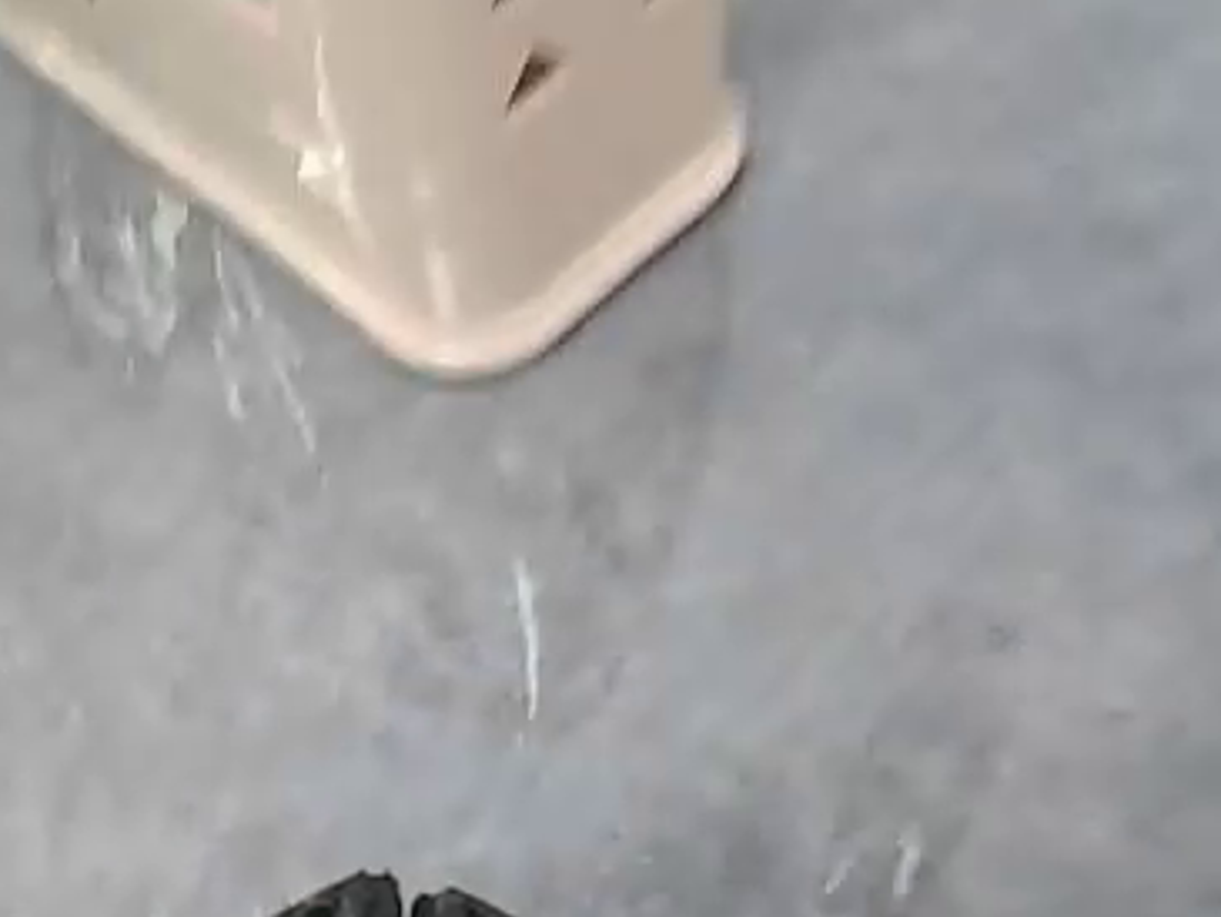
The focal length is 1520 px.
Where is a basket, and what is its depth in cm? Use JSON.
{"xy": [393, 95], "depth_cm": 20.0}
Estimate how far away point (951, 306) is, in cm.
22.7
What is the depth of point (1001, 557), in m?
0.21
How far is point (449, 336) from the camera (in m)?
0.23
